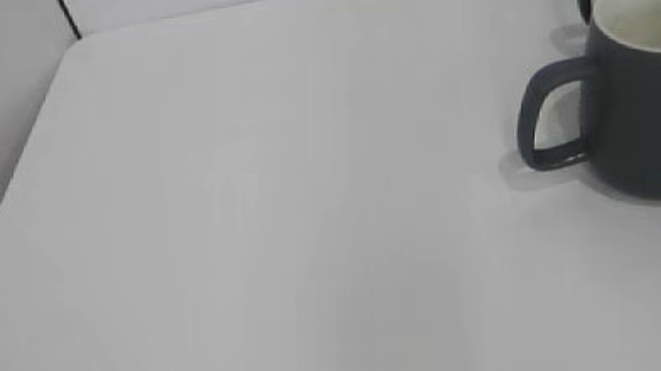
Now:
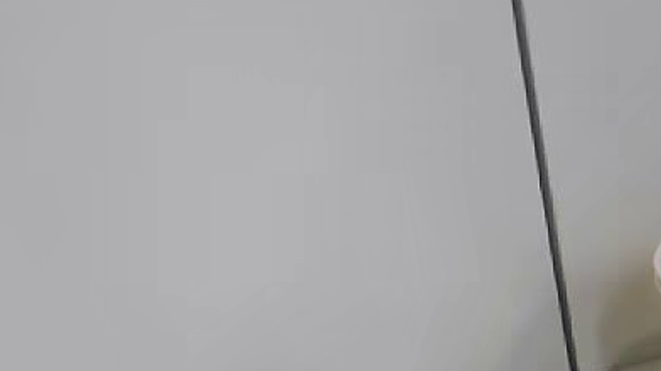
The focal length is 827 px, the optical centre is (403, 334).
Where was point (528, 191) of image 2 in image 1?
out of view
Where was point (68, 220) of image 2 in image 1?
out of view
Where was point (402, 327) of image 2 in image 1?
out of view
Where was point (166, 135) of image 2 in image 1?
out of view
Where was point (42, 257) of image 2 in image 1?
out of view
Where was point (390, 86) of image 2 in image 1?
out of view
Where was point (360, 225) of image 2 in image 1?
out of view
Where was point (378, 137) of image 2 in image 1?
out of view
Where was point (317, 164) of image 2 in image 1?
out of view
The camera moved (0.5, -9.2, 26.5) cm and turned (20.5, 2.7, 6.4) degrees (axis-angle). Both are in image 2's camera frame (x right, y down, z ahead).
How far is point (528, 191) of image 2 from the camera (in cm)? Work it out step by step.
Same point in image 1: out of view, so can't triangulate
Depth by eye ≈ 35.8 cm
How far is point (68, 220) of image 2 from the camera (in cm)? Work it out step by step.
Same point in image 1: out of view, so can't triangulate
Depth by eye ≈ 33.1 cm
